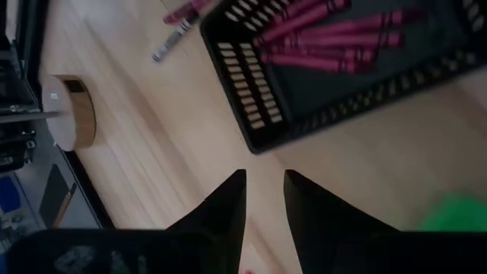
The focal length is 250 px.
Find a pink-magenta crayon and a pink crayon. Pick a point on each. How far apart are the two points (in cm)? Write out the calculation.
Pink-magenta crayon: pixel (332, 65), depth ≈ 18.5 cm
Pink crayon: pixel (373, 41), depth ≈ 16.6 cm
Offset in the image plane ≈ 2.4 cm
Depth offset = 18.5 - 16.6 = 1.9 cm
Distance = √(offset in the image plane² + depth offset²) = √(2.4² + 1.9²) = 3.1 cm
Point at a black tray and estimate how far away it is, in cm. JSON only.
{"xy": [290, 100], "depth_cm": 21.5}
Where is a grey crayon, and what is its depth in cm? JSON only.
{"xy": [185, 26], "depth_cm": 26.6}
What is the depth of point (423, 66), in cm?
15.3
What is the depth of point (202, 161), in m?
0.295
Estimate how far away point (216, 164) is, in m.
0.283
